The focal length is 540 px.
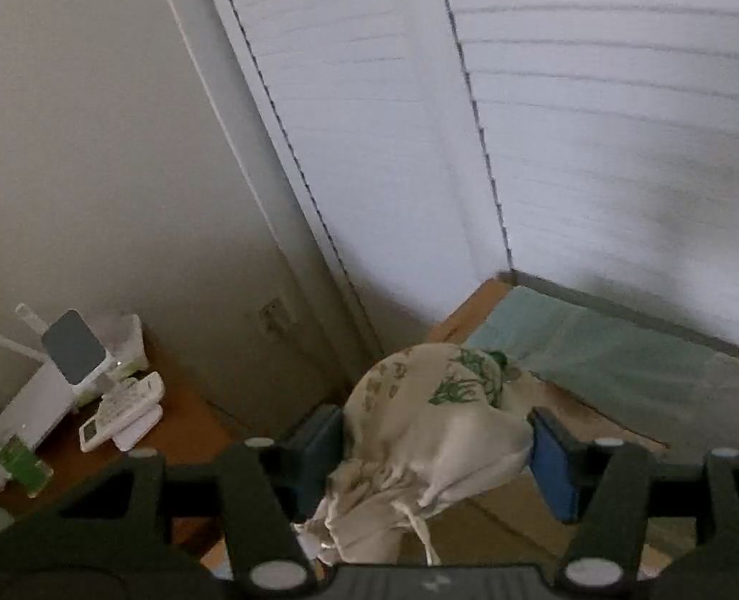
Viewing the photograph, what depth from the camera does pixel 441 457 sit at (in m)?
0.131

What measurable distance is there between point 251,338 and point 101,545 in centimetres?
91.2

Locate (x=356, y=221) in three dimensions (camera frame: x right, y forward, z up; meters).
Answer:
(-0.020, 0.790, 0.115)

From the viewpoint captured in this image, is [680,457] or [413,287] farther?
[413,287]

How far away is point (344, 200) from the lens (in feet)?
2.547

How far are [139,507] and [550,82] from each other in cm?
35.5

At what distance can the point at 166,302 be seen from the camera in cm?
83.1

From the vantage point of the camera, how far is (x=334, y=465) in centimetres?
13.5

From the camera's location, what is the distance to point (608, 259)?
39.6cm

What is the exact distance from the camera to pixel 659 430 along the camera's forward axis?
30.6cm

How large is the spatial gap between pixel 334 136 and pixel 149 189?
12.03 inches

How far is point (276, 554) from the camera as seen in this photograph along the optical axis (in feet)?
0.222

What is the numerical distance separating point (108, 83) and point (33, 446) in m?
0.507

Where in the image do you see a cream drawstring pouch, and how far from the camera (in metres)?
(435, 427), 0.136 metres

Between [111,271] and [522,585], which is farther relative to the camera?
[111,271]

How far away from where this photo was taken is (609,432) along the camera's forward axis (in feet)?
0.860

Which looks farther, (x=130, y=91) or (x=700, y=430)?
(x=130, y=91)

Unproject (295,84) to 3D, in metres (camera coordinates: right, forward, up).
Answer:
(-0.104, 0.672, 0.285)
